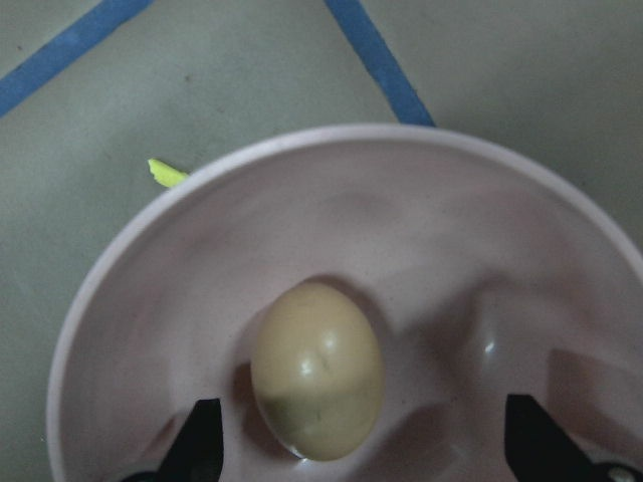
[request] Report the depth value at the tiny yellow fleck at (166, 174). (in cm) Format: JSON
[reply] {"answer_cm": 16.5}
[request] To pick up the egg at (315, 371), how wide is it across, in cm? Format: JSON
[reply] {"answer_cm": 4.2}
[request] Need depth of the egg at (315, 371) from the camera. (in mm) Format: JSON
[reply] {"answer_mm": 142}
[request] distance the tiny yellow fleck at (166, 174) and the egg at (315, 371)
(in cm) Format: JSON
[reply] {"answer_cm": 8.6}
